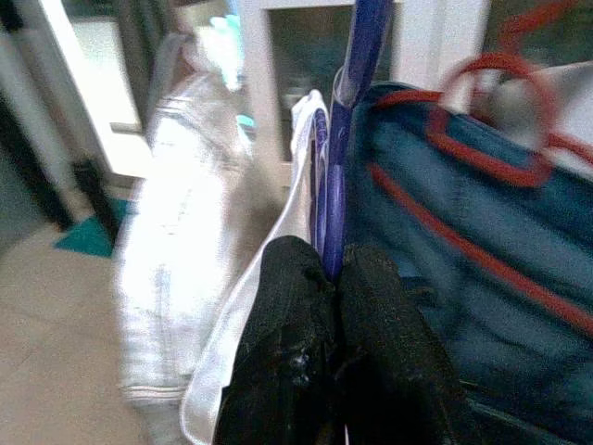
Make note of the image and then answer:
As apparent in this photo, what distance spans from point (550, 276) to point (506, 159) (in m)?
0.07

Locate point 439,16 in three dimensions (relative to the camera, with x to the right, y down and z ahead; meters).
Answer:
(0.225, -0.317, 0.588)

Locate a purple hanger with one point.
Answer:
(335,167)

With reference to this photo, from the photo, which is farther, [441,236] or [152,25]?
[152,25]

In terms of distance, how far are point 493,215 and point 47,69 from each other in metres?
0.40

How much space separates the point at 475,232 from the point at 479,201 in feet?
0.07

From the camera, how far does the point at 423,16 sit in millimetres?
595

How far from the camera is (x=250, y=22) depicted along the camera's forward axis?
2.327 feet

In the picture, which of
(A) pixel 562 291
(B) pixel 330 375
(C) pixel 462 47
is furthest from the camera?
(C) pixel 462 47

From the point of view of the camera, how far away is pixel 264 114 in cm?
83.5

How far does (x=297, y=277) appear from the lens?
0.241 ft

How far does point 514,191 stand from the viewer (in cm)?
22.5

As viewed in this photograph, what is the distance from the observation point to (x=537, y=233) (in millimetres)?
221

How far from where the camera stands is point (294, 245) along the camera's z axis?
0.08 m

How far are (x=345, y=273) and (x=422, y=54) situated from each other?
25.63 inches

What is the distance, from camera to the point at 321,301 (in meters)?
0.07

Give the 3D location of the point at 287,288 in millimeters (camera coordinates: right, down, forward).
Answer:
(-2, 13, 70)

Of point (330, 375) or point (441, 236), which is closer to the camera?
point (330, 375)
